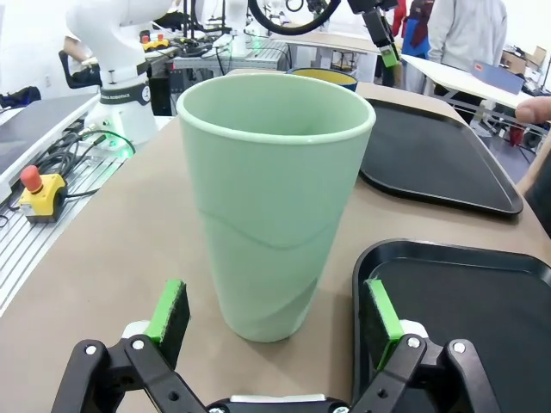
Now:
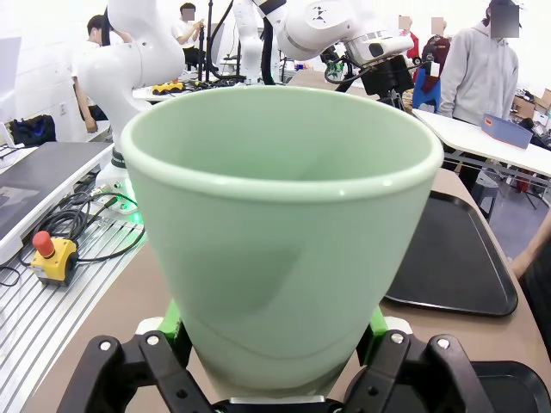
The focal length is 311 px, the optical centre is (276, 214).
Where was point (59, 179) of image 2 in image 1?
[47, 127]
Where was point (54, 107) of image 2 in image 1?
[39, 79]
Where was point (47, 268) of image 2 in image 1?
[35, 203]
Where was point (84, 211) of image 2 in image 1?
[73, 151]
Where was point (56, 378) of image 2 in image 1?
[33, 284]
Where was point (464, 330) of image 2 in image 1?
[471, 225]
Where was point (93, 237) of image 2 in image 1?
[82, 175]
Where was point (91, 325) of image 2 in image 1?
[74, 229]
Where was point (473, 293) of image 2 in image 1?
[476, 194]
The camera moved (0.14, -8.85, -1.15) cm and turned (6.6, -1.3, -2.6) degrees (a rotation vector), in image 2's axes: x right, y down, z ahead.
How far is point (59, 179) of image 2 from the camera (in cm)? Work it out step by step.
In image 1: (47, 127)
Lens distortion: too large to triangulate
Depth by eye ≈ 71.0 cm
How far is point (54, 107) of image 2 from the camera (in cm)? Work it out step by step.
In image 1: (39, 79)
Lens distortion: too large to triangulate
Depth by eye ≈ 224.8 cm
